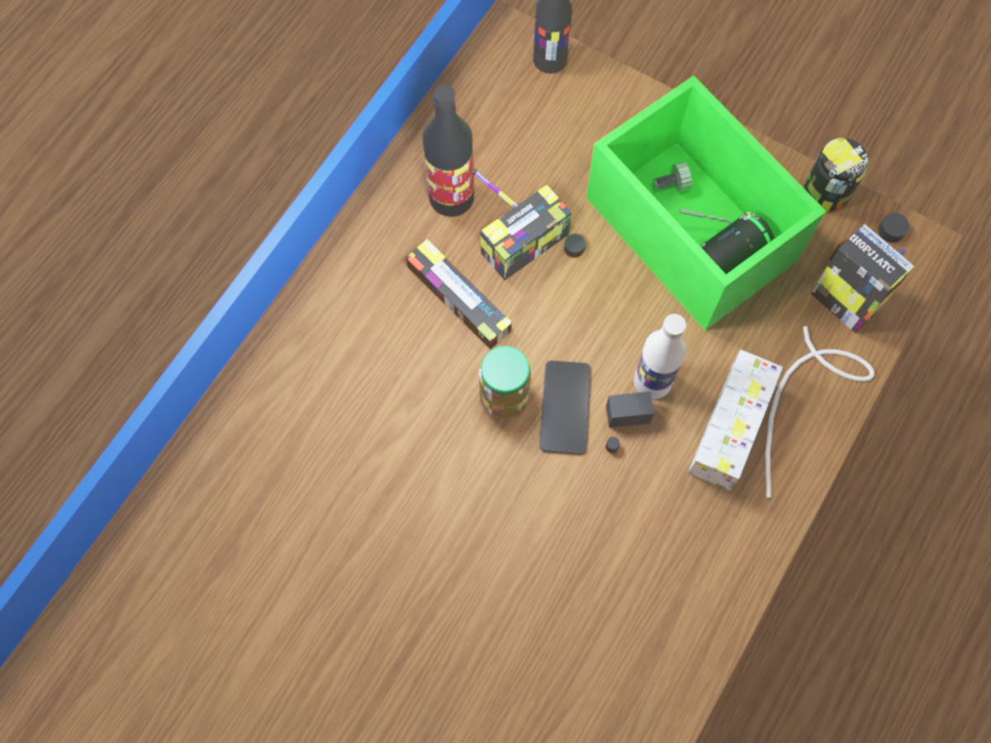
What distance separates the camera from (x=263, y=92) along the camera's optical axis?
109.39 inches

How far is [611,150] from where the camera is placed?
1782mm

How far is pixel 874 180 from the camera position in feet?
8.849

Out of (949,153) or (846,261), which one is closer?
(846,261)

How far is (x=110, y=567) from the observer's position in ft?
5.568

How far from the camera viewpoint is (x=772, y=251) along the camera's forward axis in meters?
1.690

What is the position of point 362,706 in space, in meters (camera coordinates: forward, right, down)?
(1.630, -0.188, 0.475)

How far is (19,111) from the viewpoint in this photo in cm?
275.9

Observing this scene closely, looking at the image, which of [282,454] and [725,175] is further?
[725,175]

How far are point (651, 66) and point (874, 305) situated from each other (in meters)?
1.271

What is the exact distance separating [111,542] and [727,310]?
101.1 centimetres

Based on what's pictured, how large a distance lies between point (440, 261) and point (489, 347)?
159 millimetres

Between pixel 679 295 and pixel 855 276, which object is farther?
pixel 679 295

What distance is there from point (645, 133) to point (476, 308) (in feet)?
1.263

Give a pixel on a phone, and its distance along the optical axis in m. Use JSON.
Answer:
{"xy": [565, 407], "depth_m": 1.775}

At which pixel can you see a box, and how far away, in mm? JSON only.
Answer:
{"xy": [735, 420], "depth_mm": 1702}

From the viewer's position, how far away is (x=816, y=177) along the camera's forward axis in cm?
184.2

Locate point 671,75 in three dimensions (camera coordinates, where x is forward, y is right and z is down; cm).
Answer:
(279.6, 42.9, -72.0)

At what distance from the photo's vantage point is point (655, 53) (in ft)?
9.247
